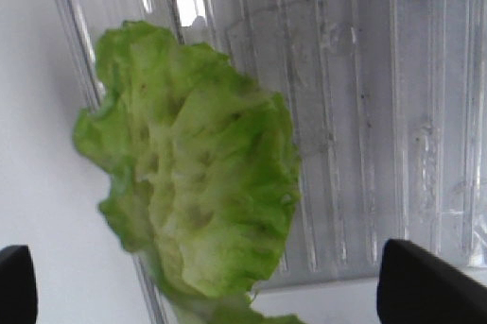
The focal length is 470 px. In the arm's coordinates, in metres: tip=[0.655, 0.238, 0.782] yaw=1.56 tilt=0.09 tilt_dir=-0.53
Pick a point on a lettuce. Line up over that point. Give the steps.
Lettuce: pixel (190, 140)
Spot straight below the gripper: (208, 213)
Error right in the image: about -0.006 m
Error up in the image: about 0.024 m
Image right, in the arm's axes = (cos(yaw), sin(yaw)) = (cos(1.56), sin(1.56)) = (0.011, 1.000)
Image up, in the arm's axes = (-sin(yaw), cos(yaw)) = (-1.000, 0.011)
Move = error right * image right + error up * image up = -0.006 * (0.011, 1.000) + 0.024 * (-1.000, 0.011) = (-0.024, -0.006) m
New position = tip + move = (0.655, 0.238) + (-0.024, -0.006) = (0.631, 0.232) m
Distance to move = sqrt((-0.024)^2 + (-0.006)^2) = 0.025 m
Lined up before the move (within 0.02 m)? 0.025 >= 0.02, so no
